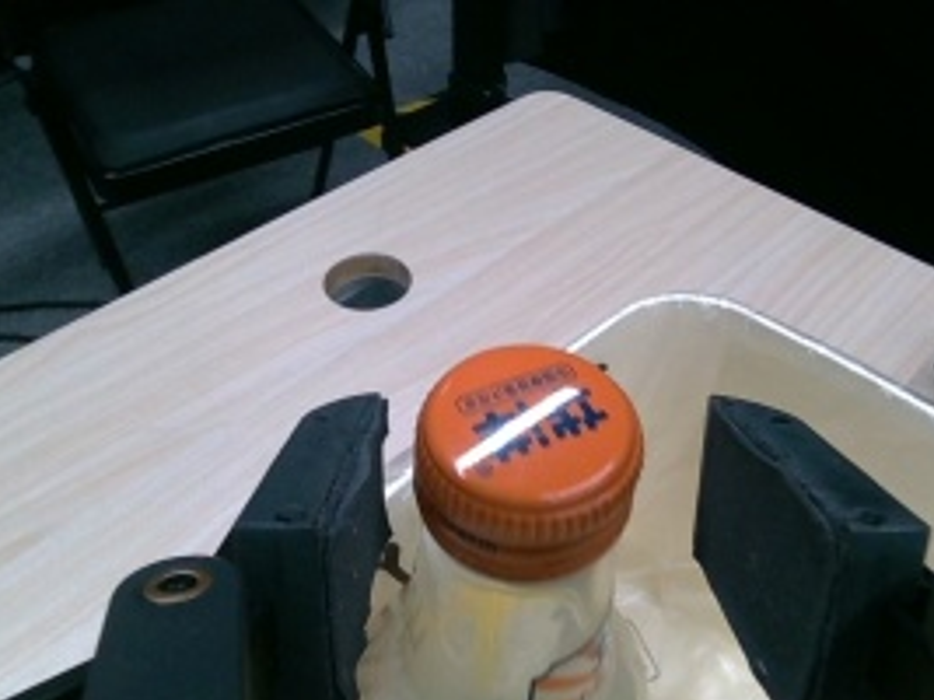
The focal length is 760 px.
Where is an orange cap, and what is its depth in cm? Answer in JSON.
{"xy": [526, 460], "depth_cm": 8.7}
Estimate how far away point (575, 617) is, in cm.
9.6
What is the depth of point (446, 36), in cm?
207.7
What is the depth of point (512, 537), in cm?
8.4
